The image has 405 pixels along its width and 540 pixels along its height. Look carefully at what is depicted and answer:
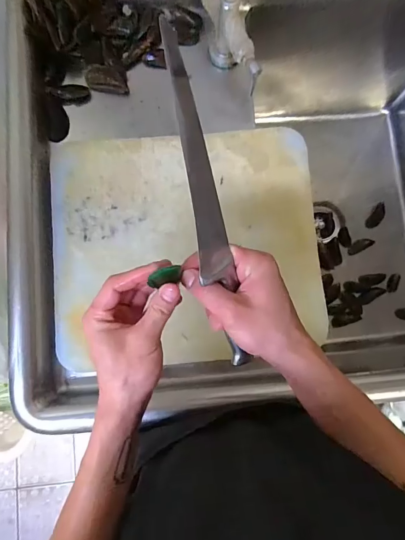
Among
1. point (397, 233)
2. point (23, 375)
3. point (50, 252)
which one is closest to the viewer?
point (23, 375)

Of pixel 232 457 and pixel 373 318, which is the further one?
pixel 373 318

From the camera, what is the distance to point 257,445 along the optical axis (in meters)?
0.329

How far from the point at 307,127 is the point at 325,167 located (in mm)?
119

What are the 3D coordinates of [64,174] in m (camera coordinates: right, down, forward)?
(-0.206, -0.143, 0.533)

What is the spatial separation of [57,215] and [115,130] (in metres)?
0.175

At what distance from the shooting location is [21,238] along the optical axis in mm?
501

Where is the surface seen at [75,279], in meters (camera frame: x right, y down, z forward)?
(-0.186, 0.014, 0.523)

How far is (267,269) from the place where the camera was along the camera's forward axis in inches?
12.57

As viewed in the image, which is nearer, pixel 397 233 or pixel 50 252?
pixel 50 252

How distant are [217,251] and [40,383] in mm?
330

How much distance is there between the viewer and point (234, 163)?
1.811 feet

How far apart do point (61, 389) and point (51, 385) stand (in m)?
0.020

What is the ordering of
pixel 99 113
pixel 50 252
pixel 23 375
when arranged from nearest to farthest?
pixel 23 375
pixel 50 252
pixel 99 113

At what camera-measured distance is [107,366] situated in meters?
0.323

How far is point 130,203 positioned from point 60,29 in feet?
0.936

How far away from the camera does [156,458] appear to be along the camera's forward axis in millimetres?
365

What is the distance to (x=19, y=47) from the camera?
53.0 cm

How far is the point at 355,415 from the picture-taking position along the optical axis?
319 millimetres

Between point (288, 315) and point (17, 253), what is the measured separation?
0.383 m

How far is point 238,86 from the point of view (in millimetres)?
610

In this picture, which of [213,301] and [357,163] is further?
[357,163]

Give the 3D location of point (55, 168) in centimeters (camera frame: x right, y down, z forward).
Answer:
(-22.0, -15.3, 53.6)
